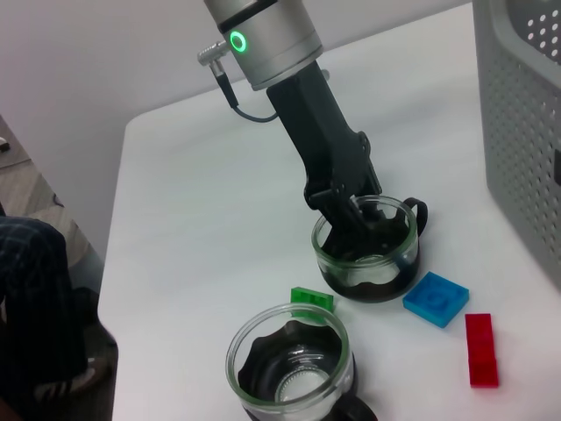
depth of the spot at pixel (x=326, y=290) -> The spot at pixel (x=326, y=290) sits about 16.1 inches away.
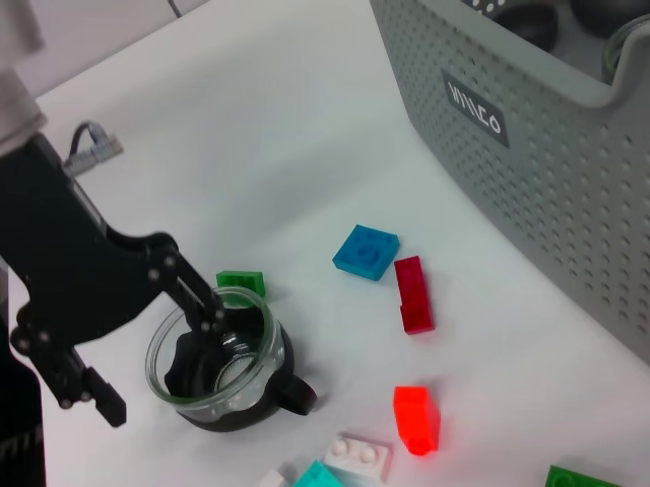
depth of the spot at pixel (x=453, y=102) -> The spot at pixel (x=453, y=102) sits about 12.5 inches away.
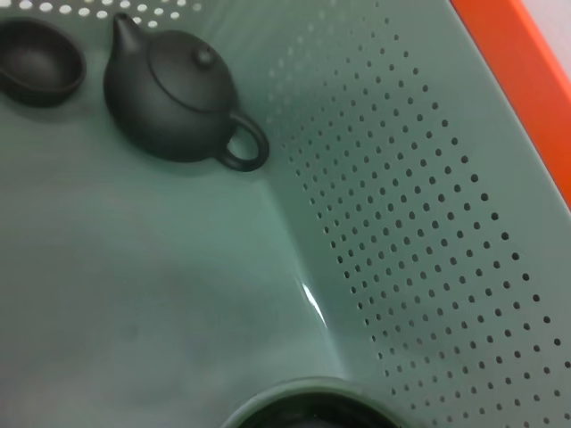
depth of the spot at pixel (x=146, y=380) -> The spot at pixel (x=146, y=380) sits about 10.7 inches away.
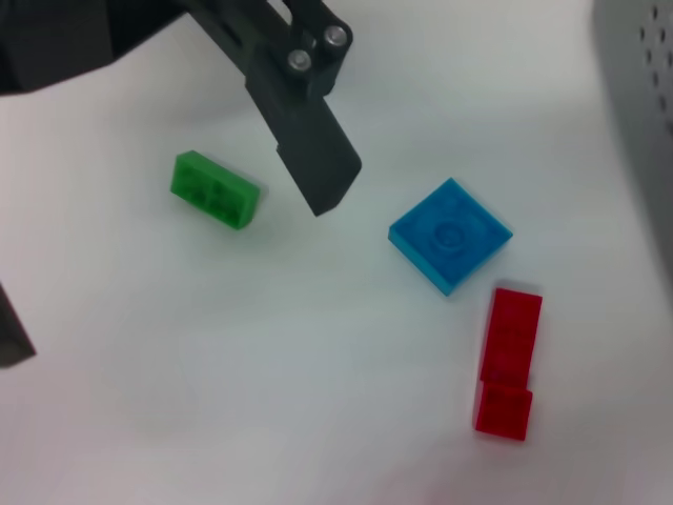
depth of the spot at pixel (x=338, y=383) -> The spot at pixel (x=338, y=383) sits about 8.5 inches away.
